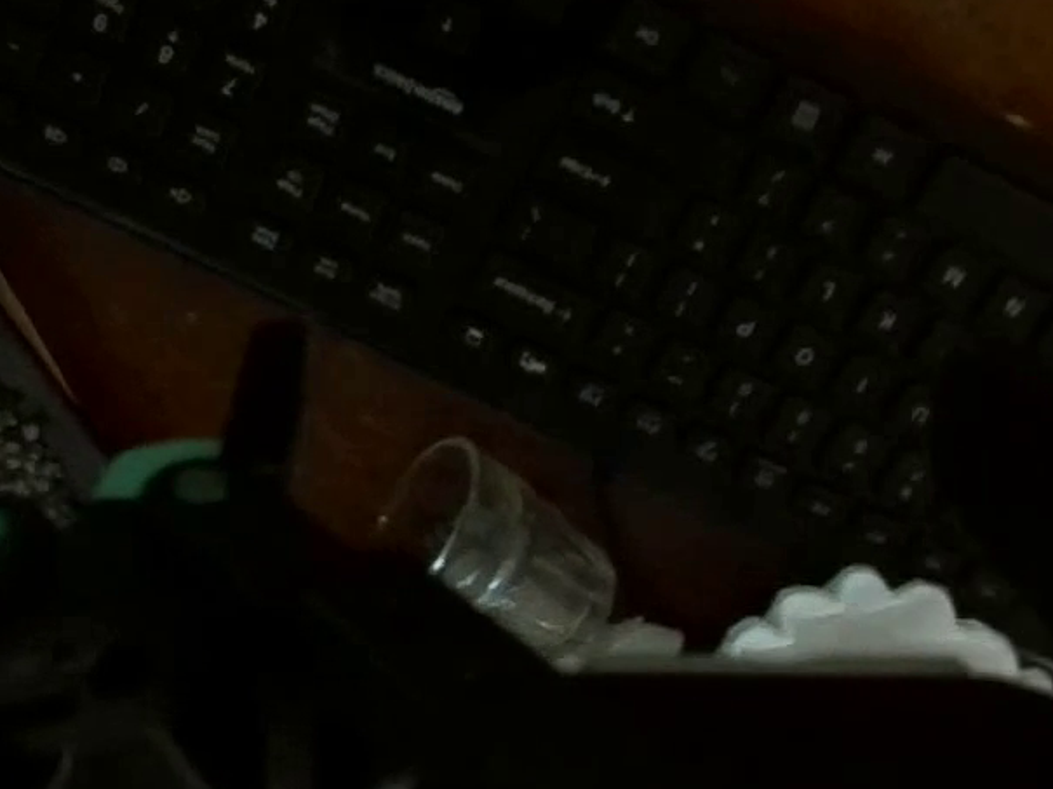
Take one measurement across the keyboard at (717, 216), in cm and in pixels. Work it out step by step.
Real size ≈ 12.3 cm
Opposite edges: (596, 452), (796, 65)
Size in the image = √((796 - 596)² + (452 - 65)²) = 436 px
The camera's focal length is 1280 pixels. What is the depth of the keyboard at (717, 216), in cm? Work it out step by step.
Depth = focal length × real size / size in the image = 1280 × 12.3 / 436 = 36.1 cm
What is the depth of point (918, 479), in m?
0.366
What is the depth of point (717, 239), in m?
0.349
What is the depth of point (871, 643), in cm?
38.2
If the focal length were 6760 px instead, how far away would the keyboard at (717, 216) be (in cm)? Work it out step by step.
Depth = focal length × real size / size in the image = 6760 × 12.3 / 436 = 190.7 cm
